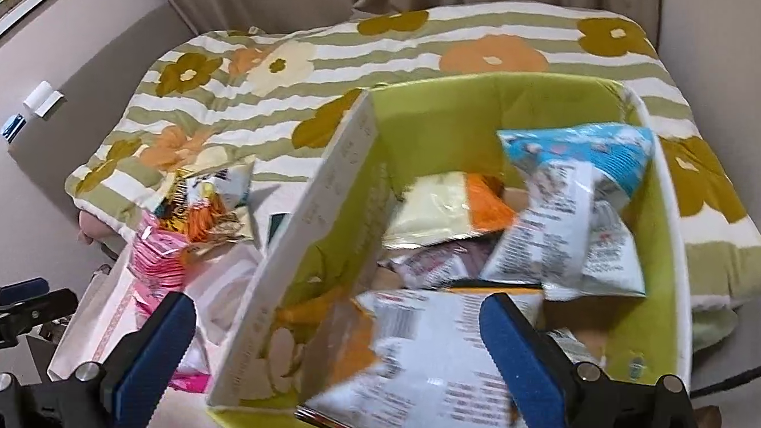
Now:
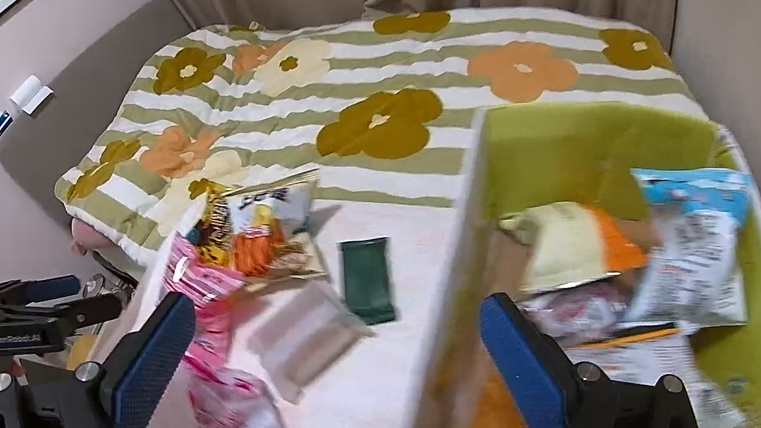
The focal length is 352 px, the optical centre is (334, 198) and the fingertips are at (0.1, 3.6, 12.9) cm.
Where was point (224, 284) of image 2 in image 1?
[173, 245]
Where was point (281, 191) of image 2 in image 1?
[223, 171]
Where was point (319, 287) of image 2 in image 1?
[245, 248]
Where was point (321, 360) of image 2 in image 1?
[236, 307]
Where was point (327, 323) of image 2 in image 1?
[242, 275]
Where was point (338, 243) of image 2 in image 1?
[271, 215]
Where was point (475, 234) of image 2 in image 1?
[349, 197]
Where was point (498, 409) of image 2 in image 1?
[356, 349]
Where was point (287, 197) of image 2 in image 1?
[227, 176]
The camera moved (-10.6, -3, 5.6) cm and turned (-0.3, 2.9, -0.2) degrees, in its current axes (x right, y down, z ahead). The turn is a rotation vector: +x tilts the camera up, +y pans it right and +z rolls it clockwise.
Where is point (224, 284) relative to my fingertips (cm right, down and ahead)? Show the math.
Match in image 1: (173, 245)
Lens distortion: too large to triangulate
Depth by eye ~ 32.6 cm
Right of the camera ~ -10.7 cm
Down from the camera ~ 8.4 cm
Offset = (right, down, depth) - fingertips = (-10.7, 8.4, 32.6) - (0.1, 3.6, 12.9) = (-10.8, 4.8, 19.7) cm
Is that point where the fingertips would close? no
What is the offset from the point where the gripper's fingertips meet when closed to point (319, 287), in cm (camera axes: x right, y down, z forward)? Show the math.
Match in image 1: (245, 248)
Lens distortion: small
Corrected for the turn = (245, 248) rotated by (0.3, -2.9, 0.2) degrees = (226, 246)
Parallax in x = 226 - 319 = -93 px
Pixels from centre = 226 - 334 = -108 px
Depth = (focal length * move right - pixels from centre * move ahead) / parallax = (352 * (-10.6) - (-108) * 5.6) / (-93) = (-3731.2 - (-604.8)) / (-93) = -3126.4 / (-93) = 33.6 cm
Right of the camera ~ -1.4 cm
Down from the camera ~ 8.7 cm
Offset = (right, down, depth) - fingertips = (-1.4, 8.7, 33.6) - (0.1, 3.6, 12.9) = (-1.5, 5.1, 20.7) cm
Is that point where the fingertips would close? no
